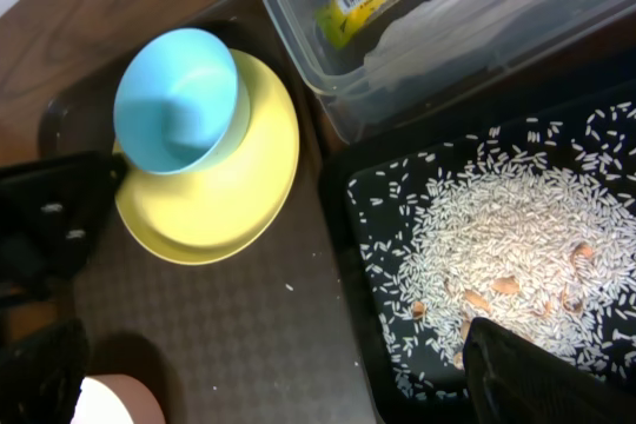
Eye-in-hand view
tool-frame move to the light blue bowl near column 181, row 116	3.3 inches to the left, then 0.2 inches up, then 11.0 inches forward
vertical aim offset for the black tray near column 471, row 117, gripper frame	0.9 inches up
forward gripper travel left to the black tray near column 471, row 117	7.4 inches
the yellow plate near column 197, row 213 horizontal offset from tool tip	2.6 inches to the left
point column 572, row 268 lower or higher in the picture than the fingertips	higher
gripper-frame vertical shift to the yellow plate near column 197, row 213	2.7 inches down
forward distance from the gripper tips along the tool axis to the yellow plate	9.0 inches
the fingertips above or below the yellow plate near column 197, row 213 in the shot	below
